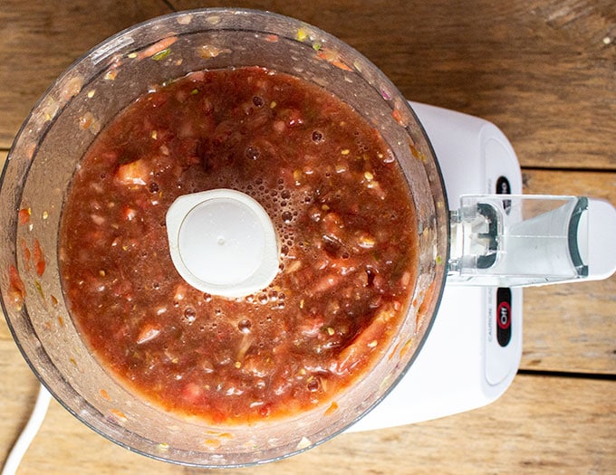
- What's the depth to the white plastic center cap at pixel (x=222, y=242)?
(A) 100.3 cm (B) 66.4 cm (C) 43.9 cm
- (C)
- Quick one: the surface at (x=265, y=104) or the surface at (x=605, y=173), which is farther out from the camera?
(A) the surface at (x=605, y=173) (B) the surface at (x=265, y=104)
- (A)
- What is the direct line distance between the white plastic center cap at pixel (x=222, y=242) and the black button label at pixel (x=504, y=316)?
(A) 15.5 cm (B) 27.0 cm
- (A)
